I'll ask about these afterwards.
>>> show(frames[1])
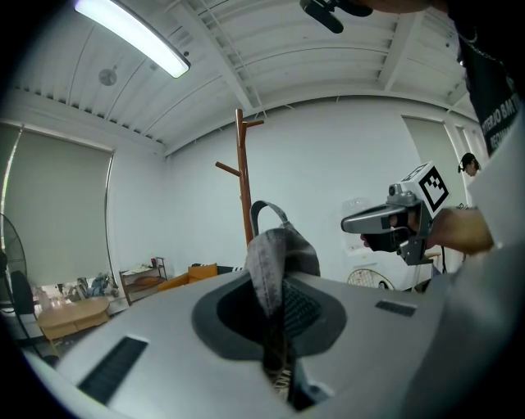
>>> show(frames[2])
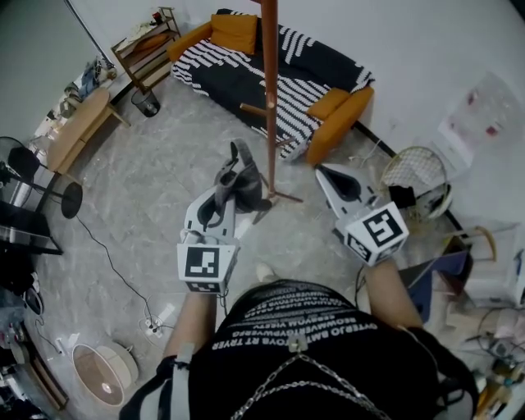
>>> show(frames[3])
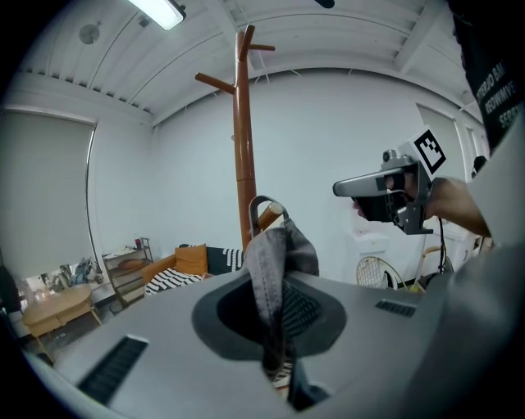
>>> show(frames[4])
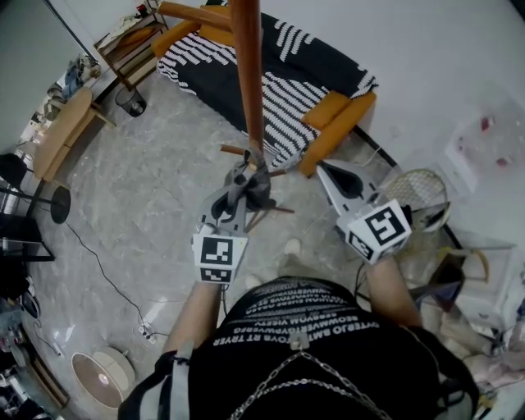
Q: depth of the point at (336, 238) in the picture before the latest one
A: As far as I can tell, the point at (336, 238) in the picture before the latest one is 107cm from the camera.
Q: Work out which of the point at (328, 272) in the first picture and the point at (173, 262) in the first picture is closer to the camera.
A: Weighing the point at (328, 272) in the first picture against the point at (173, 262) in the first picture for camera distance, the nearer is the point at (328, 272) in the first picture.
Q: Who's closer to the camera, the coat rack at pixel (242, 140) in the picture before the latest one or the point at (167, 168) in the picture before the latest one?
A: When the coat rack at pixel (242, 140) in the picture before the latest one and the point at (167, 168) in the picture before the latest one are compared by distance to the camera, the closer is the coat rack at pixel (242, 140) in the picture before the latest one.
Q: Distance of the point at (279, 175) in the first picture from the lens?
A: Looking through the camera, the point at (279, 175) in the first picture is about 142cm away.
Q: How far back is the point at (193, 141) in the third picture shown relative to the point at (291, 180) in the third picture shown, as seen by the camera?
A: With the point at (291, 180) in the third picture shown set to zero depth, the point at (193, 141) in the third picture shown sits at 26cm.
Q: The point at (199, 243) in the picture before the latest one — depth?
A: The distance from the camera to the point at (199, 243) in the picture before the latest one is 147cm.
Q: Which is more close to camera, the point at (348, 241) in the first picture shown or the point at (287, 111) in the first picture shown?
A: Between the point at (348, 241) in the first picture shown and the point at (287, 111) in the first picture shown, the one closer to the camera is the point at (348, 241) in the first picture shown.
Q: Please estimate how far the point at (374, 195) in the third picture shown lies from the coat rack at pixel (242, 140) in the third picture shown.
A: The vector from the point at (374, 195) in the third picture shown to the coat rack at pixel (242, 140) in the third picture shown has a length of 22cm.
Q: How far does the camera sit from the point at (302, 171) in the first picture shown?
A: The range from the camera to the point at (302, 171) in the first picture shown is 135cm.
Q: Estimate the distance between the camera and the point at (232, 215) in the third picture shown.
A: As far as I can tell, the point at (232, 215) in the third picture shown is 133cm from the camera.
